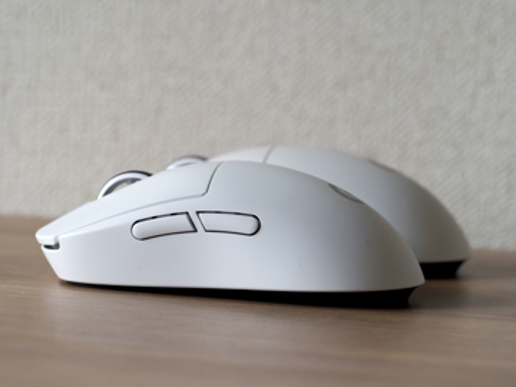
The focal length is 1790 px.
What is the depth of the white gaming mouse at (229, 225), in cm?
55.5
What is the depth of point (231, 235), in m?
0.536
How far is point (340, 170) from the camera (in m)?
0.600
